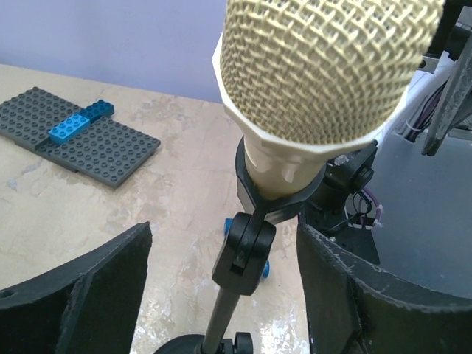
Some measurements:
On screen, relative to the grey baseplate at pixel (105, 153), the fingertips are lower.
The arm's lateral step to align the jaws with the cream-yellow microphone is 24 mm right.
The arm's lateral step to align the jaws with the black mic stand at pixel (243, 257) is 9 mm right.
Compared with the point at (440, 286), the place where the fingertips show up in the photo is higher.
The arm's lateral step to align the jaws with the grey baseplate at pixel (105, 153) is 217 mm left.
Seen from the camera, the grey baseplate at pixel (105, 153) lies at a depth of 532 mm.
